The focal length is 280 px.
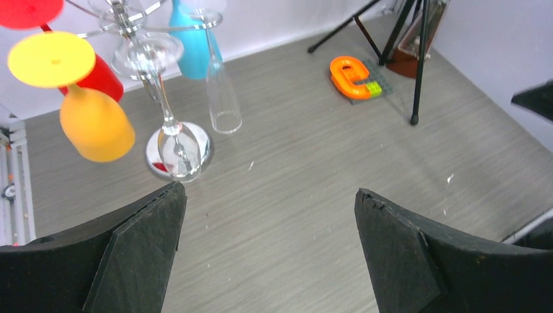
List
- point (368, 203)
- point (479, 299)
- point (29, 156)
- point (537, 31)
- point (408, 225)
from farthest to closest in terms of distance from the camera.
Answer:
point (537, 31) → point (29, 156) → point (368, 203) → point (408, 225) → point (479, 299)

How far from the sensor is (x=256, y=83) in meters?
0.749

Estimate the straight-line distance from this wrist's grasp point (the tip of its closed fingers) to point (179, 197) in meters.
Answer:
0.046

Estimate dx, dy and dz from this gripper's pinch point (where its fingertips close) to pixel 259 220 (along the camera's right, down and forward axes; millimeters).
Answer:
(-31, 108, 414)

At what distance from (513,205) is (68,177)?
0.958 metres

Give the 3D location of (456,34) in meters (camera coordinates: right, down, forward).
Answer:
(0.531, -0.361, 0.821)

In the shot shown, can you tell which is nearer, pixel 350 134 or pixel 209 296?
pixel 209 296

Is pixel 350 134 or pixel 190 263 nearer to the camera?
pixel 190 263

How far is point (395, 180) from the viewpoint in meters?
0.623

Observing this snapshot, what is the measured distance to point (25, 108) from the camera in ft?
2.138

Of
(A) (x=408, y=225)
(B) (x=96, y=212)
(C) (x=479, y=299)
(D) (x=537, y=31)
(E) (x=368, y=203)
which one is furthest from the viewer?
(D) (x=537, y=31)

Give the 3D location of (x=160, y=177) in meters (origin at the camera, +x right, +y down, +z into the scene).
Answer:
(-0.247, 0.044, 0.600)

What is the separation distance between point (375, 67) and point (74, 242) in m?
0.833

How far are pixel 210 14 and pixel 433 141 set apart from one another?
589mm

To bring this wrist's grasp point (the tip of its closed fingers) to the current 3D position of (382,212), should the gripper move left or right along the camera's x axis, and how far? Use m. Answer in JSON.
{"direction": "right", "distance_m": 0.045}

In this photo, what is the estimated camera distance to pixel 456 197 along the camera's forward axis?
0.608 metres

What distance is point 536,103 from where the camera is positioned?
367mm

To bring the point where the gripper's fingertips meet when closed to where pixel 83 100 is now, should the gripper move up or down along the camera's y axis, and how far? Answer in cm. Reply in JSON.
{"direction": "up", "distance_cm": 9.0}

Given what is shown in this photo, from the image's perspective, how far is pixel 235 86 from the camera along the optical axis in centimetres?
74.1

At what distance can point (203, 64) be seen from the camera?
479 mm

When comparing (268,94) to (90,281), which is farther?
(268,94)

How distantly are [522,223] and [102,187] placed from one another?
885mm

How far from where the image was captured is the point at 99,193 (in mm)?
574

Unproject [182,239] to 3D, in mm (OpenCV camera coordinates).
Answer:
(-180, 158, 538)

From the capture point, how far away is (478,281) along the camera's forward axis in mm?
60

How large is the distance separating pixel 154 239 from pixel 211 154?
533 mm

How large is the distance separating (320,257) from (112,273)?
49.5 cm
